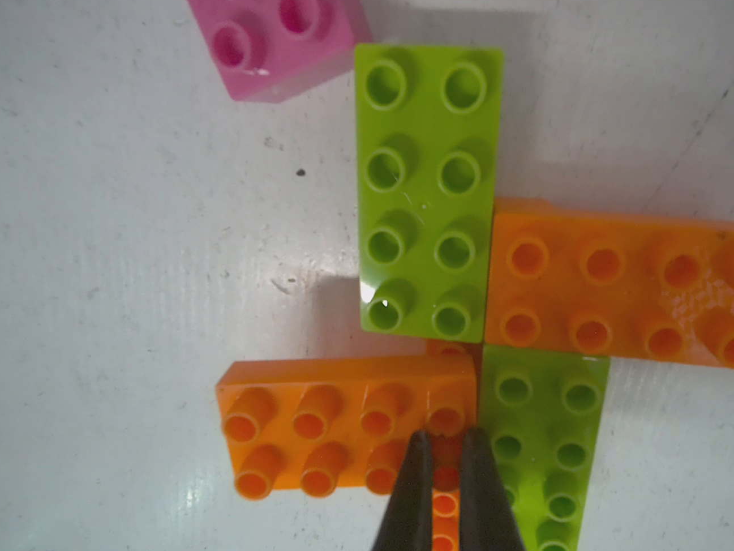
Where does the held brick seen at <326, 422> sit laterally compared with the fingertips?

Left: 0.9 inches

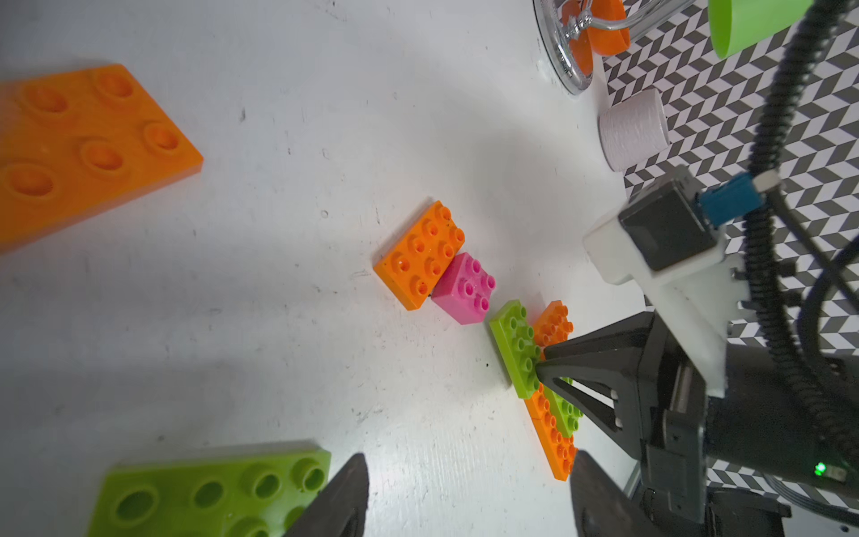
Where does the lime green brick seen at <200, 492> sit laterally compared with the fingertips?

Left: 3.2 inches

